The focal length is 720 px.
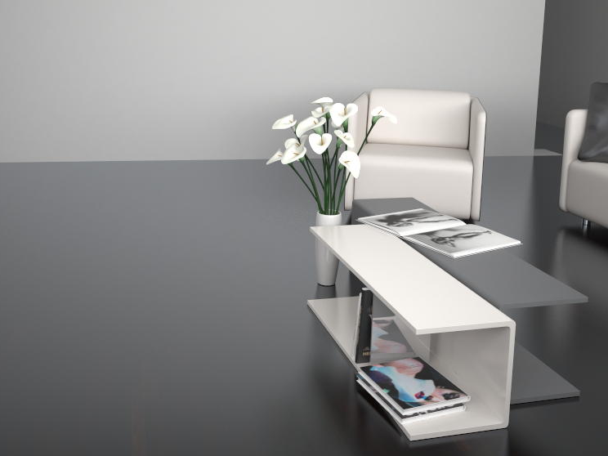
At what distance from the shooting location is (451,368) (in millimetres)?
2397

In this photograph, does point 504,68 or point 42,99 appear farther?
point 504,68

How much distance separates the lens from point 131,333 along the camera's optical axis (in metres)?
2.61

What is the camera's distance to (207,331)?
105 inches

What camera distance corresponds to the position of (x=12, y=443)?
196cm

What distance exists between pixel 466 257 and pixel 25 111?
12.9 feet

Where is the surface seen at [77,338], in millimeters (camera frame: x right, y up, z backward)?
(-782, -376, -2560)

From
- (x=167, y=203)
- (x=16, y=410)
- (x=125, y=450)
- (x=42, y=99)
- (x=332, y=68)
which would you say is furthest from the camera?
(x=332, y=68)

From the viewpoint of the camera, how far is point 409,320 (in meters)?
2.01

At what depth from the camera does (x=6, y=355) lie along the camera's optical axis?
7.94 ft

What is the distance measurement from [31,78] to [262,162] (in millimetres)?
1865

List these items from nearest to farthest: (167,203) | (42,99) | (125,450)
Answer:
(125,450) → (167,203) → (42,99)

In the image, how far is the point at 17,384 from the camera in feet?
7.37

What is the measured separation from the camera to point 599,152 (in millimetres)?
4025

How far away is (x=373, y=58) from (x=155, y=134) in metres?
1.88

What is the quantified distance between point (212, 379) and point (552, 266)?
1.90m

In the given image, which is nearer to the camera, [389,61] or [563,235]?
[563,235]

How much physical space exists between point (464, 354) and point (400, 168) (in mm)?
1828

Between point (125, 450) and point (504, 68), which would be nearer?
point (125, 450)

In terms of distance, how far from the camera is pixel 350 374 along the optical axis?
239 cm

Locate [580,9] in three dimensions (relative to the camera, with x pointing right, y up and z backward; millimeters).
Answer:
(3093, 2423, -7800)

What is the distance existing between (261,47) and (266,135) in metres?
0.71

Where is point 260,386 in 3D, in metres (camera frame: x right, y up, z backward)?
(-0.13, -0.48, -2.29)
